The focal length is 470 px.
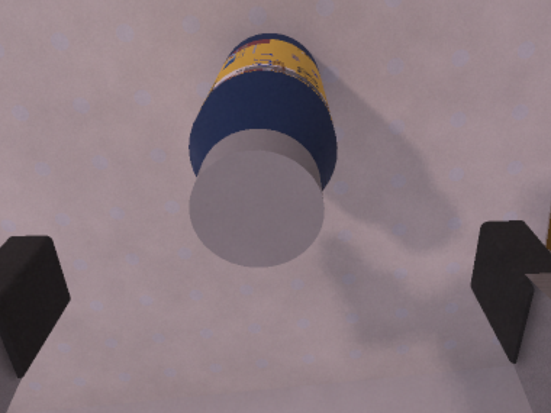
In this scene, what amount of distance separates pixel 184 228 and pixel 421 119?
0.408 ft

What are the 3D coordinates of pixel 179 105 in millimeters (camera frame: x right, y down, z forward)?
(-42, -45, 207)

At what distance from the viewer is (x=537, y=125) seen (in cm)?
20.8

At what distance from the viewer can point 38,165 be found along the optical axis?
0.223 m

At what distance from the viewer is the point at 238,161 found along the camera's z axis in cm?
10.0

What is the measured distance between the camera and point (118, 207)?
23.3 centimetres

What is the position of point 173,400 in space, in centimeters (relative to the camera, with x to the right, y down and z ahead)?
(-6.2, 11.7, 29.7)

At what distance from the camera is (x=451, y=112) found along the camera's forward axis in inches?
8.11

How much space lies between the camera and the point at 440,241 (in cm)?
23.9

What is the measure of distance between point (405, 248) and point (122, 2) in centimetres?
17.2

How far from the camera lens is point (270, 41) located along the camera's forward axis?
0.174 meters

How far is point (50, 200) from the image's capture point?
232 mm

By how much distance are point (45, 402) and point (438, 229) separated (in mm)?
255
